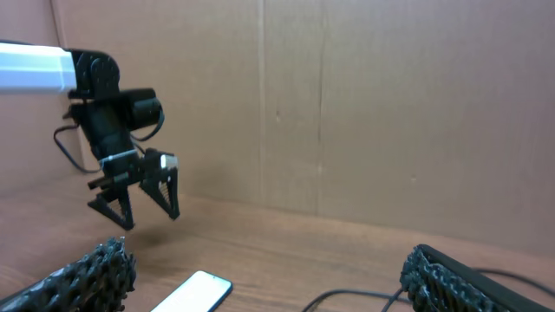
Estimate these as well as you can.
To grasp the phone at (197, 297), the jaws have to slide left.
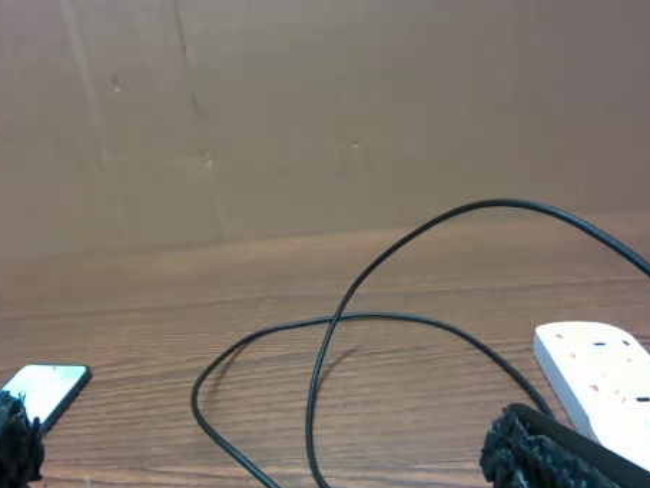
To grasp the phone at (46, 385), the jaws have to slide left.
